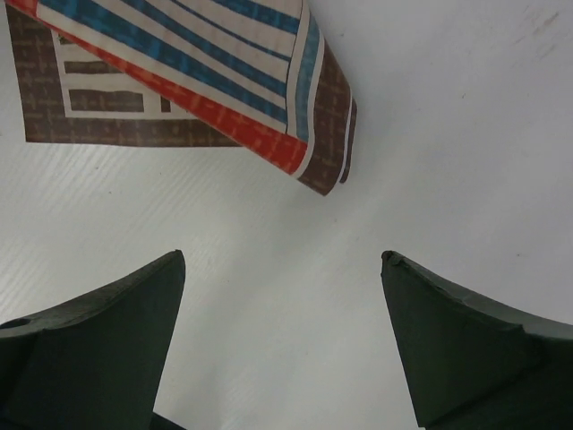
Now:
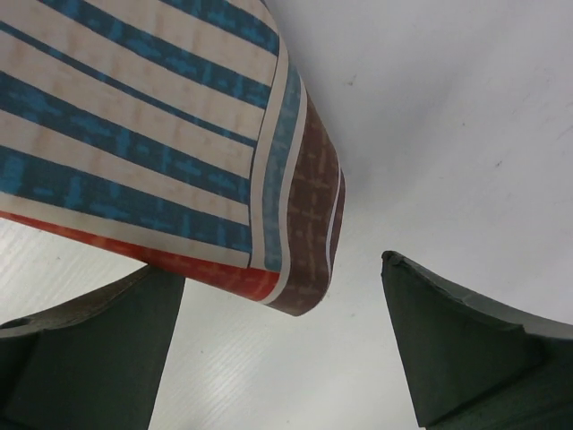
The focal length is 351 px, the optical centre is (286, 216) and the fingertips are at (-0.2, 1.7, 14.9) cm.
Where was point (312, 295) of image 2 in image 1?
[332, 167]
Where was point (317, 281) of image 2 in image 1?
[335, 157]
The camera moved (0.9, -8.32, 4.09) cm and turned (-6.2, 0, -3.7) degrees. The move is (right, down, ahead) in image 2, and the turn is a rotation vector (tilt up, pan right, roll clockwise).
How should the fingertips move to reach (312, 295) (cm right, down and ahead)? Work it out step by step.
Match in image 1: (332, 167)
Lens distortion: small
With the camera's turn undone = (332, 167) rotated by (6.2, 0, 3.7) degrees = (337, 131)
Disparity in y = 131 - 295 = -164 px
Pixels from centre = 131 - 216 = -85 px
Depth = (focal length · move down - pixels from centre · move ahead) / disparity = (351 · (-8.32) - (-85) · 4.09) / (-164) = (-2920.32 - (-347.65)) / (-164) = -2572.67 / (-164) = 15.7 cm
Right of the camera = (x - centre x) · depth / focal length = (312 - 286) · 15.7 / 351 = 1.2 cm
Down from the camera = (y - centre y) · depth / focal length = (295 - 216) · 15.7 / 351 = 3.5 cm
Offset = (right, down, depth) - fingertips = (1.2, 3.5, 15.7) - (-0.2, 1.7, 14.9) = (1.4, 1.8, 0.8) cm
If I closed now, would that point be between the fingertips? maybe
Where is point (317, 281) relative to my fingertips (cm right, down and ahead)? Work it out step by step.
Match in image 1: (335, 157)
Lens distortion: small
With the camera's turn undone = (335, 157) rotated by (6.2, 0, 3.7) degrees = (341, 120)
Disparity in y = 120 - 281 = -161 px
Pixels from centre = 120 - 216 = -96 px
Depth = (focal length · move down - pixels from centre · move ahead) / disparity = (351 · (-8.32) - (-96) · 4.09) / (-161) = (-2920.32 - (-392.64)) / (-161) = -2527.68 / (-161) = 15.7 cm
Right of the camera = (x - centre x) · depth / focal length = (317 - 286) · 15.7 / 351 = 1.4 cm
Down from the camera = (y - centre y) · depth / focal length = (281 - 216) · 15.7 / 351 = 2.9 cm
Offset = (right, down, depth) - fingertips = (1.4, 2.9, 15.7) - (-0.2, 1.7, 14.9) = (1.6, 1.2, 0.8) cm
If I closed now, would that point be between the fingertips? maybe
